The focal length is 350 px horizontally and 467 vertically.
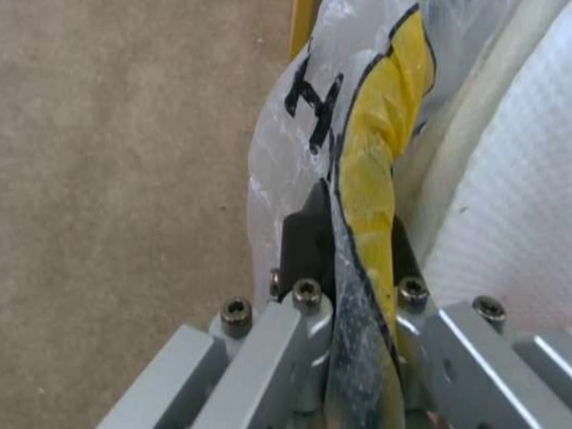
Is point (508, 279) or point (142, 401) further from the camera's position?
point (508, 279)

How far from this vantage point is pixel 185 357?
79 millimetres

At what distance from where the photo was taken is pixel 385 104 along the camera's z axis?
0.11m

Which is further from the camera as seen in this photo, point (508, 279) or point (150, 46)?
point (150, 46)

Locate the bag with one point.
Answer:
(369,56)

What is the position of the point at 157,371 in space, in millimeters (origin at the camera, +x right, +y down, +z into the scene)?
(-27, 25, 76)

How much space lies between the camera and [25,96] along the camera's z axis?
53.5 cm

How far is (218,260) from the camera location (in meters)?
0.46

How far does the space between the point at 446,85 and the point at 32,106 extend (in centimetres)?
58.7

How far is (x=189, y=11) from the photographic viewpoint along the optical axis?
2.226 feet

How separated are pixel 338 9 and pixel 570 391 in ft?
0.41

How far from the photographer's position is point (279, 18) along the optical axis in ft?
2.32

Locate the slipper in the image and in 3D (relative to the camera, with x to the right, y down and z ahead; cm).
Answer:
(528, 194), at (9.2, -0.6, 12.8)

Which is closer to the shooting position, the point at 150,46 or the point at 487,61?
the point at 487,61

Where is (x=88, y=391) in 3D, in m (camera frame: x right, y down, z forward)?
(-0.205, 0.138, 0.380)

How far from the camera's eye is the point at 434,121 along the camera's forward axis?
0.457ft

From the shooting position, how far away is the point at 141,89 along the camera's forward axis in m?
0.57

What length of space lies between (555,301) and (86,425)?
40.8 cm

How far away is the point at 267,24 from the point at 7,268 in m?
0.51
